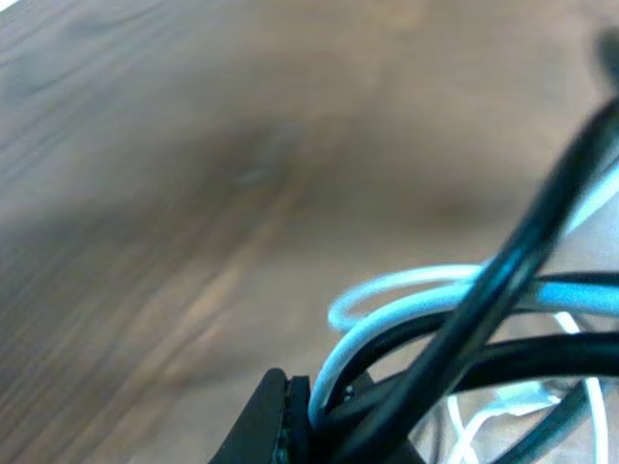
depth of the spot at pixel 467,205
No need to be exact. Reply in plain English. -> Roughly 40 cm from the viewpoint.
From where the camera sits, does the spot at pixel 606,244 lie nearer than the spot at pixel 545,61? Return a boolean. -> true
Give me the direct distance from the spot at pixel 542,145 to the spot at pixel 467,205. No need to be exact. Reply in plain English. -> About 12 cm apart.
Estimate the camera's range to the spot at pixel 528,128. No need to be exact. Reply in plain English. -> 46 cm, roughly.
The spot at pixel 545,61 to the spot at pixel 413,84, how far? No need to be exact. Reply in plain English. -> Best guess: 18 cm.
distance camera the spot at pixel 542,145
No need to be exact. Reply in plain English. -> 45 cm or so.
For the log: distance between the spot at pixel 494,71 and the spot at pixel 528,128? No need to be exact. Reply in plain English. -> approx 8 cm
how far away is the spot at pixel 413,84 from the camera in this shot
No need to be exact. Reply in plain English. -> Depth: 47 cm.
